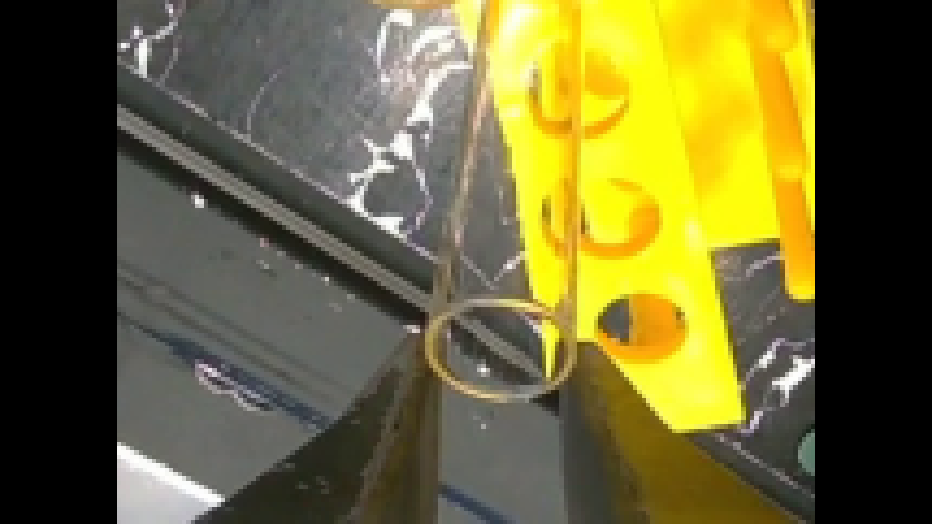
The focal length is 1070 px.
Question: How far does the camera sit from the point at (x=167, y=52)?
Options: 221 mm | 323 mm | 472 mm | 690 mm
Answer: 323 mm

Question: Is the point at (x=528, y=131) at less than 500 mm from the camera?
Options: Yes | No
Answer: Yes

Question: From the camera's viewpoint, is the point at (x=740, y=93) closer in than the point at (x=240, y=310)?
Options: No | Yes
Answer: Yes

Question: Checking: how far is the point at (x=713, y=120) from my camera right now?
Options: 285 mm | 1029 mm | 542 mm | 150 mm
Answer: 285 mm

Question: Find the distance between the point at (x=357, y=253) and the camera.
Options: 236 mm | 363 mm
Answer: 363 mm

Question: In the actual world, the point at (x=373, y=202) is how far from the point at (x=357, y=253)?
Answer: 24 mm.

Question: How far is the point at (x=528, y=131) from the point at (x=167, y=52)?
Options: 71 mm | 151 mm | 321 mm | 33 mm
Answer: 151 mm

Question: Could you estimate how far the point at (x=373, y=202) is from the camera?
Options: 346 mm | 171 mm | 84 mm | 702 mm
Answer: 346 mm

